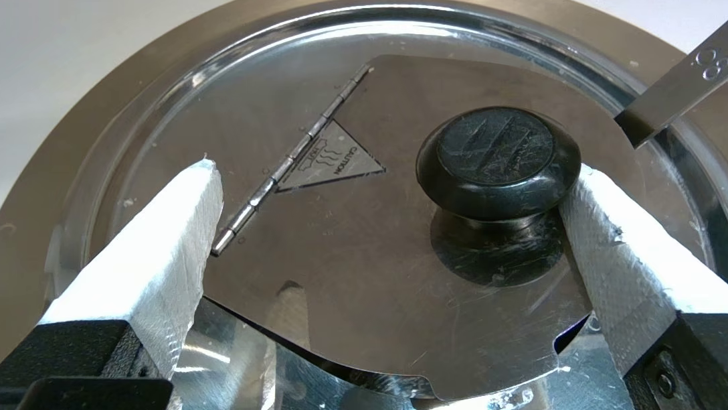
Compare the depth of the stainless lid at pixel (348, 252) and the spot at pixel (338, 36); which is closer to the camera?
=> The stainless lid at pixel (348, 252) is closer to the camera.
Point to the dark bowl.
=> There isn't a dark bowl in this view.
